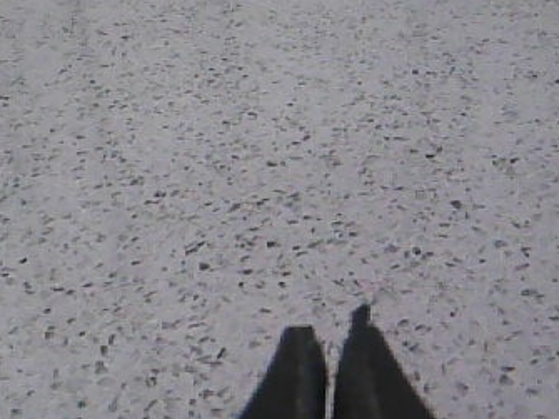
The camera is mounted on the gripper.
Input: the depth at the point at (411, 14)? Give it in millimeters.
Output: 303mm.
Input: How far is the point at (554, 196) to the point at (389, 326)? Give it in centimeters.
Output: 6.3cm.
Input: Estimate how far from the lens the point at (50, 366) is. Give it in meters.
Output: 0.182m.
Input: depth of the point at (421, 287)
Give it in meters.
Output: 0.189m.
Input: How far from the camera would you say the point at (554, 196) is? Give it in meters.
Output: 0.210m.
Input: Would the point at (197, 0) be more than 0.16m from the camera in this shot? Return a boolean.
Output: True
